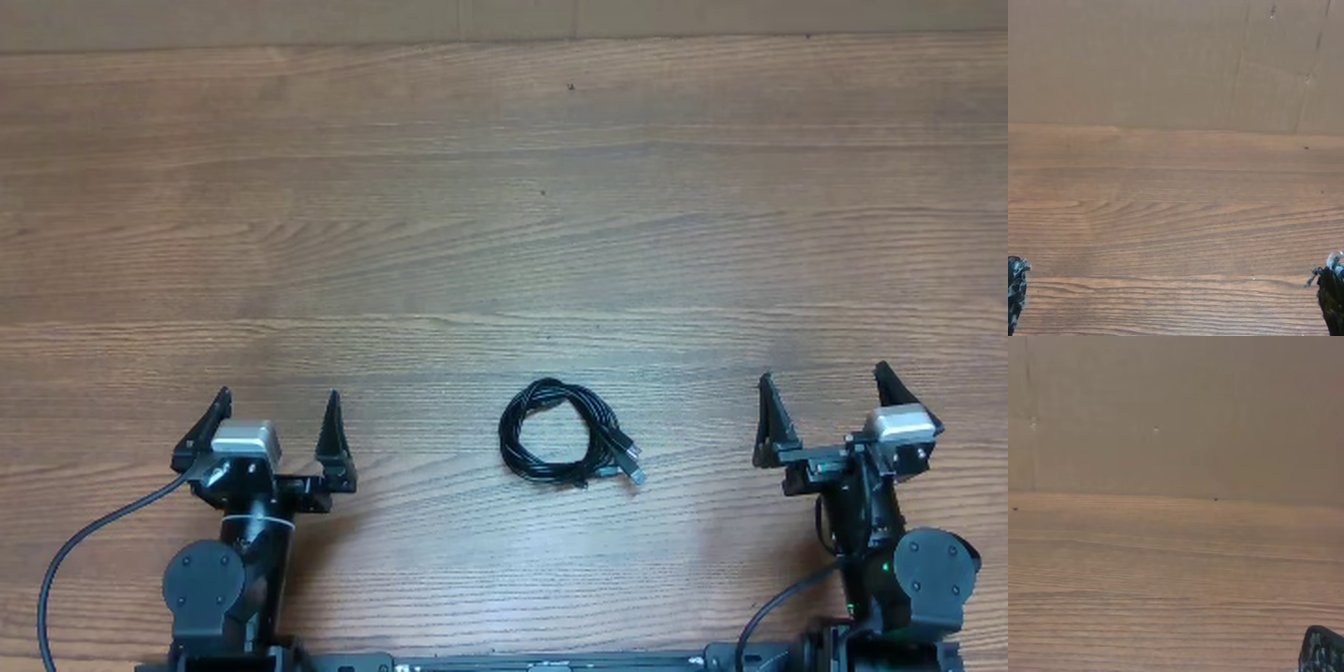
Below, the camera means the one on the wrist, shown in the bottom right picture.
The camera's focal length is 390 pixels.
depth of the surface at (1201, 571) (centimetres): 46
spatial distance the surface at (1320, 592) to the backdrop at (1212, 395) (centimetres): 31
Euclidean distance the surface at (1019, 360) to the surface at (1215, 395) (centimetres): 29
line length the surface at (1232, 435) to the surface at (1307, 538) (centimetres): 18
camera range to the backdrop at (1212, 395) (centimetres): 59
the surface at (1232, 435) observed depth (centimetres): 61
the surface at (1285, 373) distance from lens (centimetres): 58
